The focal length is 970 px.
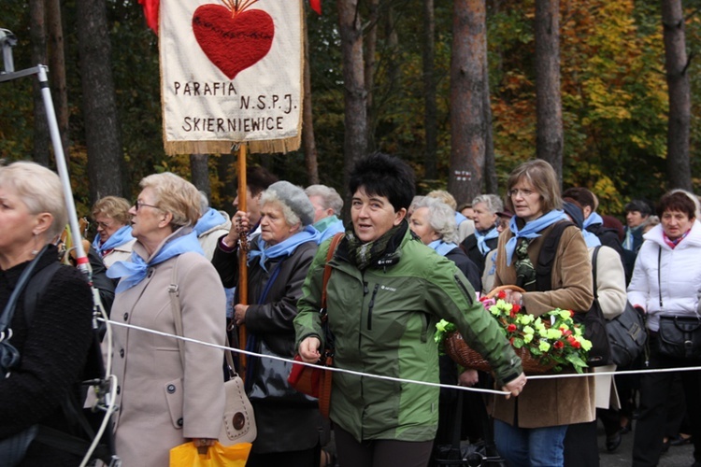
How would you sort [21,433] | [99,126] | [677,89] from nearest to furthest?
[21,433], [99,126], [677,89]

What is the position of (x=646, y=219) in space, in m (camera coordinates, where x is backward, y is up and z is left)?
(-12.02, 0.17, -3.68)

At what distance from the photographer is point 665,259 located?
23.9 feet

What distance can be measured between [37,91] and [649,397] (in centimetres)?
1256

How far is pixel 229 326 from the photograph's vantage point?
650 cm

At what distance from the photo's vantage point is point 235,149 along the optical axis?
6512 mm

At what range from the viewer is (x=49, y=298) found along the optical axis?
3.28 m

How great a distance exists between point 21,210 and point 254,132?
10.1 feet

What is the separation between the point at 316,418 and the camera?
5688mm

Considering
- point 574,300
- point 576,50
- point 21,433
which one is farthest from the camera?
point 576,50

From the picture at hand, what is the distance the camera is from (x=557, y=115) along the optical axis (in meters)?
15.3

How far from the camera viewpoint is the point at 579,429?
5684 mm

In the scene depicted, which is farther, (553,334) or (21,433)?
(553,334)

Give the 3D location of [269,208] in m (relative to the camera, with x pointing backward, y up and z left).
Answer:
(-5.89, 0.15, 0.49)

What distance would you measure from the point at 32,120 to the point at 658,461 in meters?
18.5

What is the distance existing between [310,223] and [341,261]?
1511 mm

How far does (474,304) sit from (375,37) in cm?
2239

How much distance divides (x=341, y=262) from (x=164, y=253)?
33.3 inches

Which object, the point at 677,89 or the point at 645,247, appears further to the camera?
the point at 677,89

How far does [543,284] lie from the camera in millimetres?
5418

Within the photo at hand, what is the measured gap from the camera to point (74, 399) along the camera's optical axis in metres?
3.45

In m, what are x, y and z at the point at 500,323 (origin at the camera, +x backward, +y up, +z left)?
(-5.14, -0.48, -0.80)

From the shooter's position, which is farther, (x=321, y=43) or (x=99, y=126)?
(x=321, y=43)
